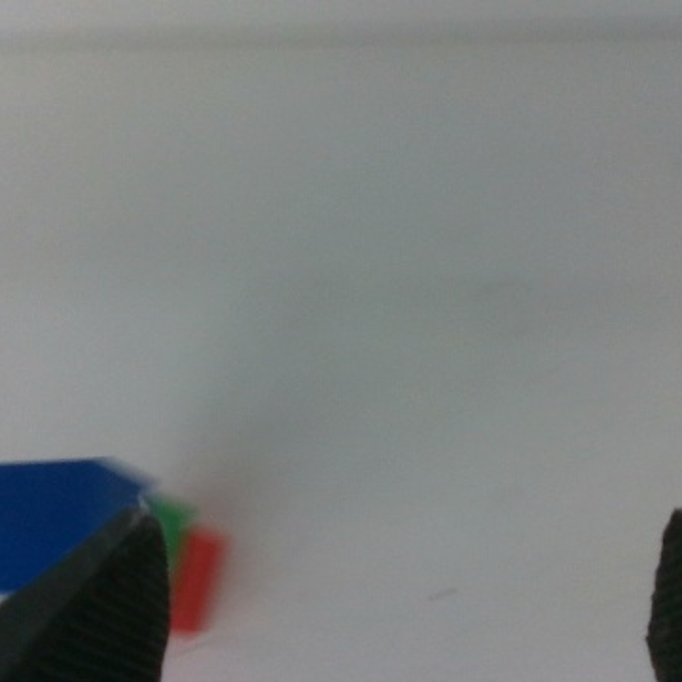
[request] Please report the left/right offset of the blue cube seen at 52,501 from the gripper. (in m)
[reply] Left 0.136 meters
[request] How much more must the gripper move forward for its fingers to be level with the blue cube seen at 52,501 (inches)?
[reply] 8.4 inches
